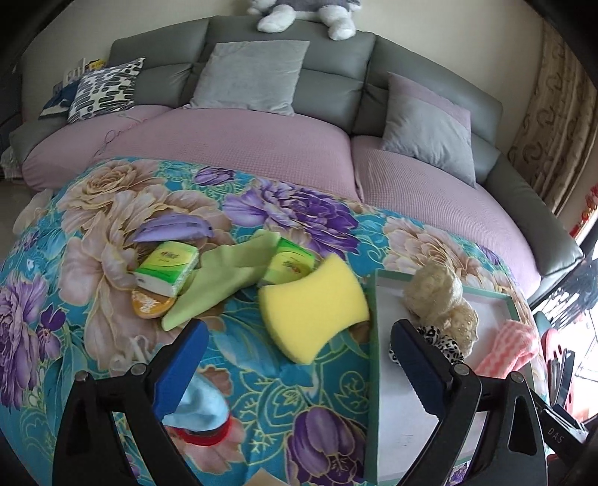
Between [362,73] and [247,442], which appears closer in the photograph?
[247,442]

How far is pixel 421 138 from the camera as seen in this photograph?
61.2 centimetres

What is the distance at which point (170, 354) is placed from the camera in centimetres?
7.7

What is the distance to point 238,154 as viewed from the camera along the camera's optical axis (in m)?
0.439

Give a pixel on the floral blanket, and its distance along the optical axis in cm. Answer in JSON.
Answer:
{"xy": [299, 209], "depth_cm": 34.3}

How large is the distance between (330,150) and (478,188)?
64.4cm

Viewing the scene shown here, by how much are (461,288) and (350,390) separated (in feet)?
0.516

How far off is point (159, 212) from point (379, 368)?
1.103 feet

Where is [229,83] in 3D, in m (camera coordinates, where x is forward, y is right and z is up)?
(0.608, -0.239, 0.606)

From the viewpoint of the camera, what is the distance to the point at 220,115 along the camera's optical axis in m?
0.578

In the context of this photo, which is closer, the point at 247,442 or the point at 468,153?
the point at 247,442

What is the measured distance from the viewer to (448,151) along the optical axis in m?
0.612

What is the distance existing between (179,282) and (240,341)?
0.081m

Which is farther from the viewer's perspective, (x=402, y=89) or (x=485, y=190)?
(x=485, y=190)

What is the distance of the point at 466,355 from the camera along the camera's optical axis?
17.9 centimetres

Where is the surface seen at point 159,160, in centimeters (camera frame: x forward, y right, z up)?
(38.9, -29.4, 20.6)

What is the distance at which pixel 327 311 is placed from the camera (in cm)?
19.8

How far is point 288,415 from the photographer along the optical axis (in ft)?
0.545
